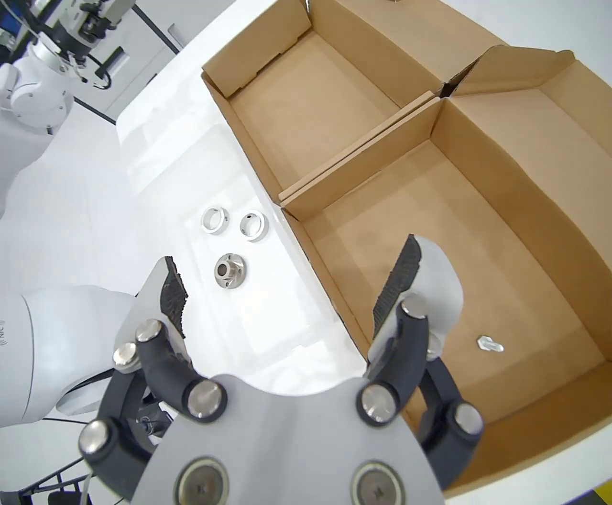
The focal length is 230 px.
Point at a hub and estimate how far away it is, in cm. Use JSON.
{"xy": [230, 270], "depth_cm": 34.0}
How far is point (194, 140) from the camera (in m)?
0.462
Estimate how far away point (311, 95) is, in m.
0.372
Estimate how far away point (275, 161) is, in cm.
37.3
